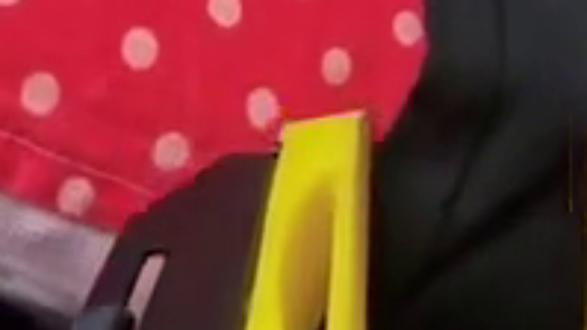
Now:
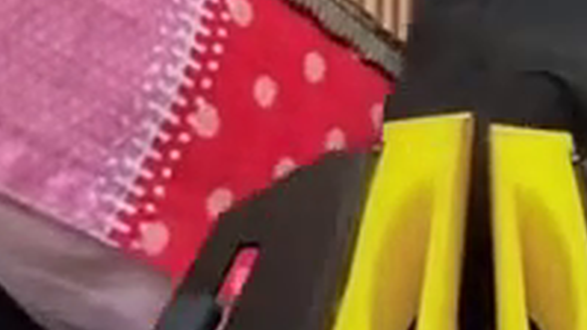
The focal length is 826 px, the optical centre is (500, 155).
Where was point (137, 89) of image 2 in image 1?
out of view
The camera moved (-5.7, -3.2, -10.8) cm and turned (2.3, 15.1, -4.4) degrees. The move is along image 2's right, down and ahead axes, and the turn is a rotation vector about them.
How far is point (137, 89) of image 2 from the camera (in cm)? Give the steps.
Same point in image 1: out of view, so can't triangulate
Depth: about 21.9 cm
